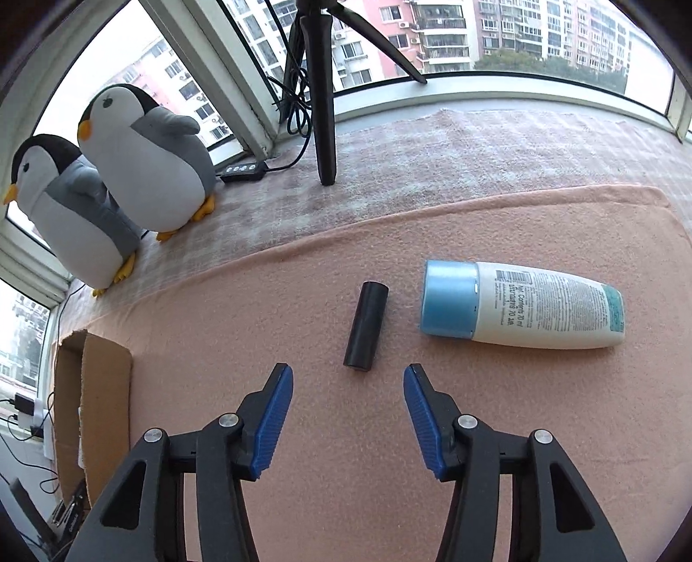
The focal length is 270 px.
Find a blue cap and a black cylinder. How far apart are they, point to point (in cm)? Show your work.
Blue cap: at (450, 300), depth ≈ 12.9 cm
Black cylinder: at (366, 324), depth ≈ 15.3 cm
Difference across the image ≈ 4.3 cm
Depth difference = 15.3 - 12.9 = 2.4 cm
Distance = √(difference across the image² + depth difference²) = √(4.3² + 2.4²) = 4.9 cm
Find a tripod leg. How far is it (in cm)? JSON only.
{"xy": [322, 113], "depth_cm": 18.0}
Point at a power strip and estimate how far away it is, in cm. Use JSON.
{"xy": [242, 171], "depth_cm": 27.3}
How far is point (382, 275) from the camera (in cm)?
17.7
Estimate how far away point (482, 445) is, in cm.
6.3
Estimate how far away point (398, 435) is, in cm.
13.6
